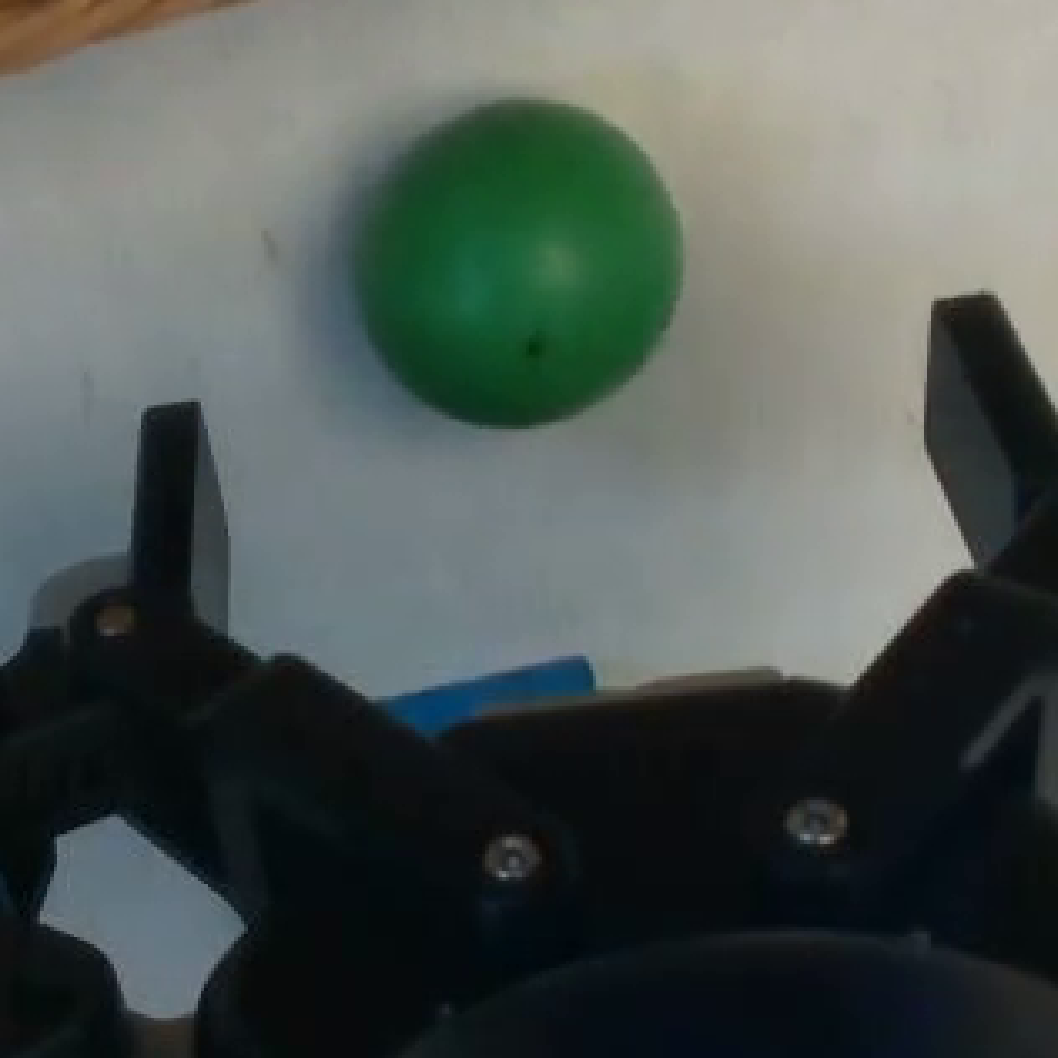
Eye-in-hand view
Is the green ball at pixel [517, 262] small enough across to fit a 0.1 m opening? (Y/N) Y
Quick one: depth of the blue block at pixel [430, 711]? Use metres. 0.34
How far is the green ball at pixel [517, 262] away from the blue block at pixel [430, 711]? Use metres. 0.10
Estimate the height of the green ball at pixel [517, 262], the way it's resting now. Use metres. 0.04
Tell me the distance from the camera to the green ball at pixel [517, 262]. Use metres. 0.26
